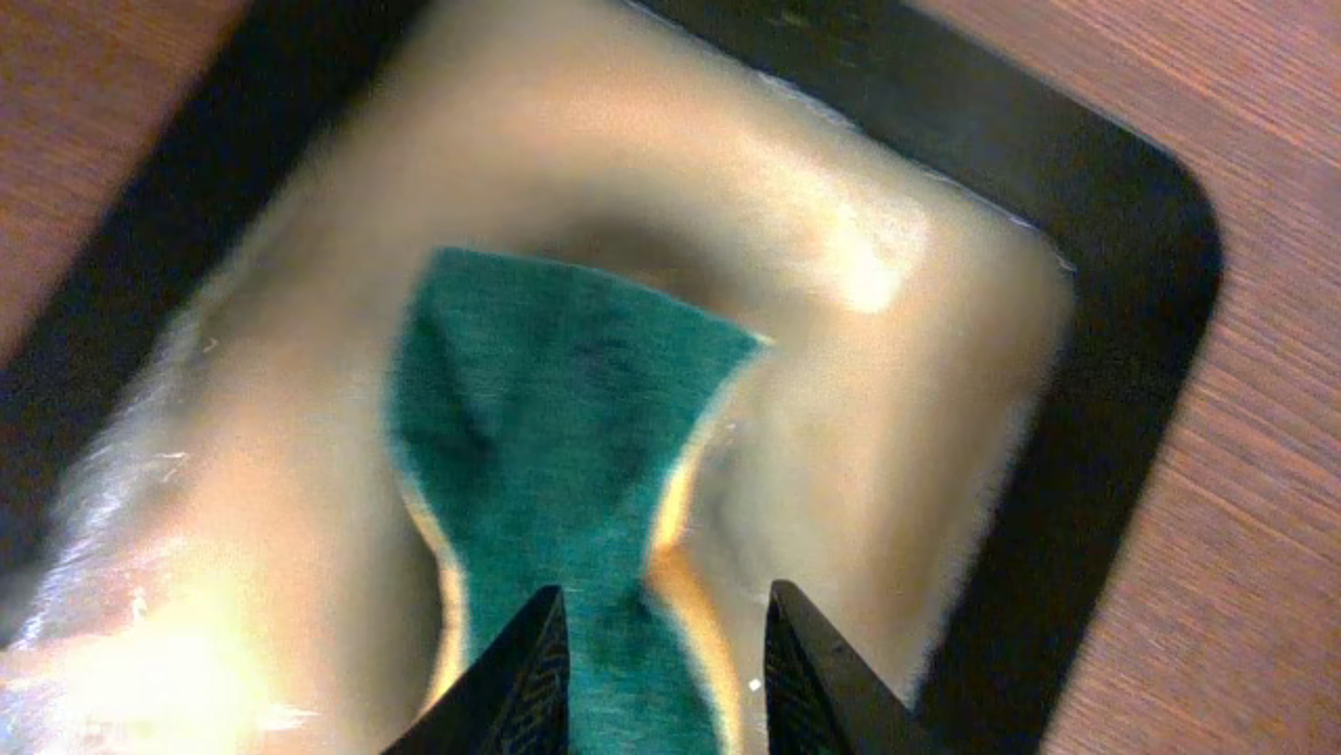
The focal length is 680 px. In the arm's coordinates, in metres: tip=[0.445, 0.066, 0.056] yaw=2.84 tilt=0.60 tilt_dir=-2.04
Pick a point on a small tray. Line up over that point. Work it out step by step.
Small tray: at (1132, 315)
Going straight down, the gripper lands at: (647, 585)
Gap right in the image: about 0.108 m
Gap up in the image: about 0.056 m
Image right, in the arm's axes = (cos(yaw), sin(yaw)) = (cos(2.84), sin(2.84)) = (-0.955, 0.297)
Image up, in the arm's axes = (-sin(yaw), cos(yaw)) = (-0.297, -0.955)
Move = gap right * image right + gap up * image up = 0.108 * (-0.955, 0.297) + 0.056 * (-0.297, -0.955) = (-0.120, -0.021) m
New position = tip + move = (0.445, 0.066) + (-0.120, -0.021) = (0.325, 0.045) m
Length of the move = sqrt((-0.120)^2 + (-0.021)^2) = 0.122 m
Already lined up (within 0.02 m)? 0.122 >= 0.02, so no
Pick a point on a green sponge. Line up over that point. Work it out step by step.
Green sponge: at (556, 422)
Going straight down, the gripper lands at: (647, 585)
Gap right in the image: about -0.016 m
Gap up in the image: about 0.029 m
Image right, in the arm's axes = (cos(yaw), sin(yaw)) = (cos(2.84), sin(2.84)) = (-0.955, 0.297)
Image up, in the arm's axes = (-sin(yaw), cos(yaw)) = (-0.297, -0.955)
Move = gap right * image right + gap up * image up = -0.016 * (-0.955, 0.297) + 0.029 * (-0.297, -0.955) = (0.007, -0.032) m
New position = tip + move = (0.445, 0.066) + (0.007, -0.032) = (0.452, 0.034) m
Length of the move = sqrt(0.007^2 + (-0.032)^2) = 0.033 m
Already lined up (within 0.02 m)? 0.033 >= 0.02, so no
